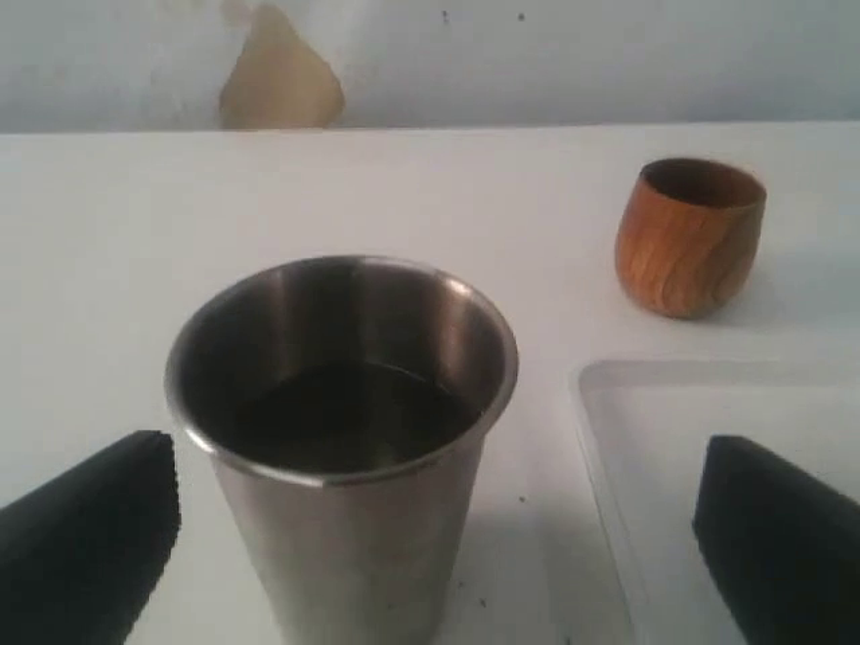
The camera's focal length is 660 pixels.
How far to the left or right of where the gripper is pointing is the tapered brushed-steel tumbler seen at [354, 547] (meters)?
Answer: left 0.020 m
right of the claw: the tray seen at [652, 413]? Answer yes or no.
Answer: yes
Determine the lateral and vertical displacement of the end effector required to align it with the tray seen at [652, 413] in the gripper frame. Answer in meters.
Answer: right 0.111 m and down 0.102 m
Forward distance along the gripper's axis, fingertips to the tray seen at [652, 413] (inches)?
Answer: 7.5 in
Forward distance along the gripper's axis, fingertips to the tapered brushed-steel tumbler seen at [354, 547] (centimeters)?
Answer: 3.1 cm
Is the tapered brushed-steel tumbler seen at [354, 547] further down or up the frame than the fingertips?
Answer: down
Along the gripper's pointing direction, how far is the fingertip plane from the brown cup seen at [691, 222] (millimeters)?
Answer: 234 mm
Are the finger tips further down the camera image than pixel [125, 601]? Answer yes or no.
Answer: no
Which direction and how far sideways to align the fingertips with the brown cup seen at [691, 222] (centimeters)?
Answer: right 13.4 cm
